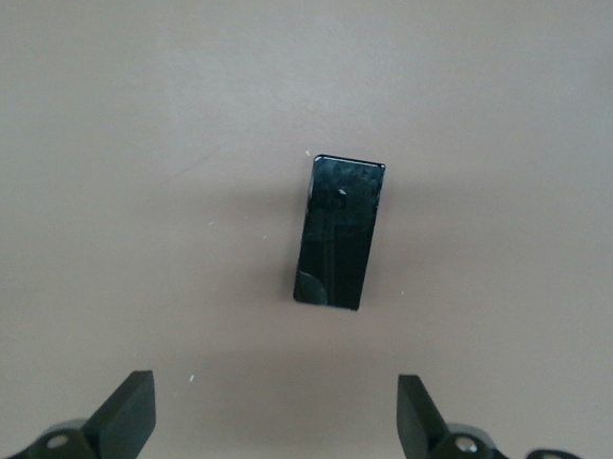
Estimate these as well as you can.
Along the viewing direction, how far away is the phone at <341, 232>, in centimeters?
Around 42.3 centimetres.
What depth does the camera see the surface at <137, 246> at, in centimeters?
Around 43.1 centimetres.
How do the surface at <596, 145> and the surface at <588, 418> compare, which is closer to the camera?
The surface at <596, 145>.
